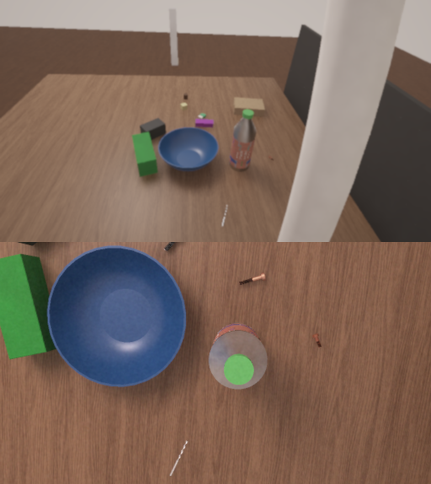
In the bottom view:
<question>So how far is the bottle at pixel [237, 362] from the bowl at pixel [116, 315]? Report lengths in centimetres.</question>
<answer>27.2</answer>
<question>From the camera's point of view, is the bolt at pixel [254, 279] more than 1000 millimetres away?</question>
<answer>No.</answer>
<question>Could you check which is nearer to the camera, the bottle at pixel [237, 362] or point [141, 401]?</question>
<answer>bottle at pixel [237, 362]</answer>
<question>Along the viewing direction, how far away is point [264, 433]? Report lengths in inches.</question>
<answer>26.1</answer>
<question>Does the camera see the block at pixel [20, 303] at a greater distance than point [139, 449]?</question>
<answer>No.</answer>
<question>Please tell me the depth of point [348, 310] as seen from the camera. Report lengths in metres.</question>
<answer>0.628</answer>
